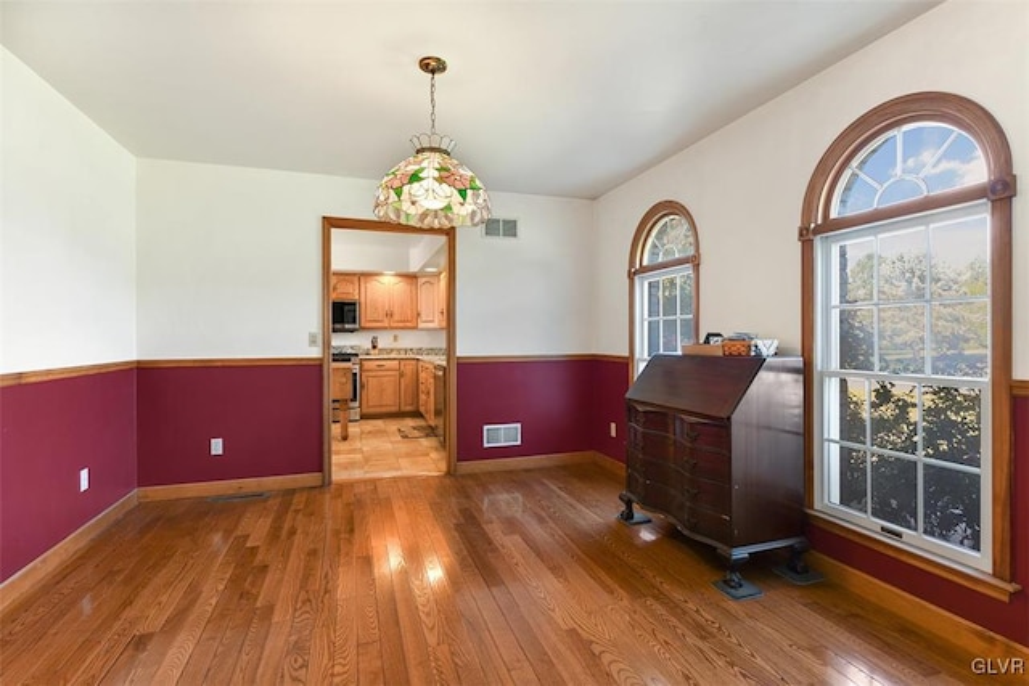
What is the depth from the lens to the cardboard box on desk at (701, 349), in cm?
282.7
